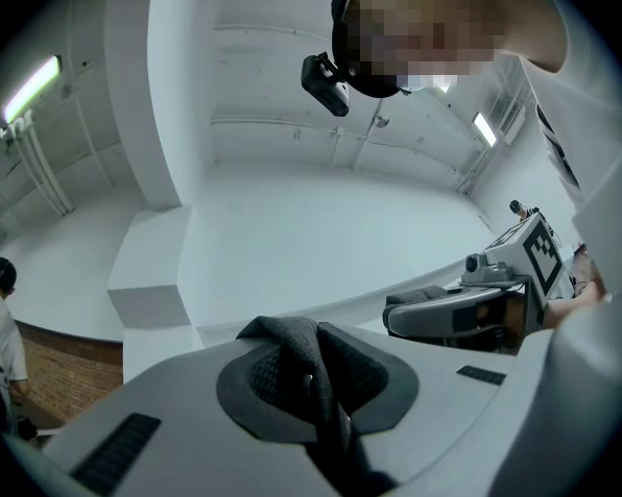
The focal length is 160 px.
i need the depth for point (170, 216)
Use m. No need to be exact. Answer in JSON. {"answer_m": 0.8}
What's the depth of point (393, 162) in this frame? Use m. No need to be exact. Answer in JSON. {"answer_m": 2.1}
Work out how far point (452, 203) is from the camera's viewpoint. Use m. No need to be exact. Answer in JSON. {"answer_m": 2.1}
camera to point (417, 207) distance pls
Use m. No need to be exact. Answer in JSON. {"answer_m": 1.7}
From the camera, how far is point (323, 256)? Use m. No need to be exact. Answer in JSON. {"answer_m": 1.0}
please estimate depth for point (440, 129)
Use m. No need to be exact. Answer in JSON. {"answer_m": 1.8}
